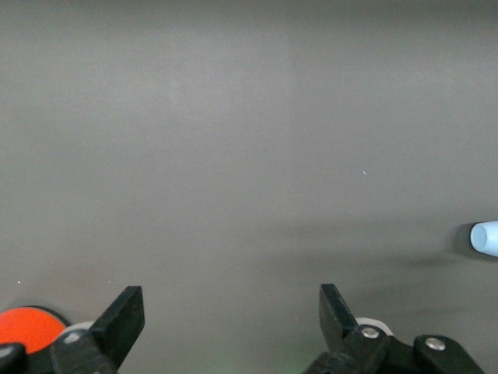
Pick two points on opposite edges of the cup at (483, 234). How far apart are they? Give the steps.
Actual size ≈ 5.9 cm
Edge pixels: (483, 222), (483, 253)
Size in pixels = 253 - 222 = 31 px
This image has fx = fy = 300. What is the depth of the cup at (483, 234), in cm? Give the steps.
Distance from the camera = focal length * actual size / size in pixels = 300 * 5.9 / 31 = 57.1 cm
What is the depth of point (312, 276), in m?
0.60
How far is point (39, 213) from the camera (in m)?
0.58
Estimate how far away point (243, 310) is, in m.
0.61
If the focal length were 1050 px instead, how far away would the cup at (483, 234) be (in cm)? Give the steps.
Distance from the camera = focal length * actual size / size in pixels = 1050 * 5.9 / 31 = 199.8 cm
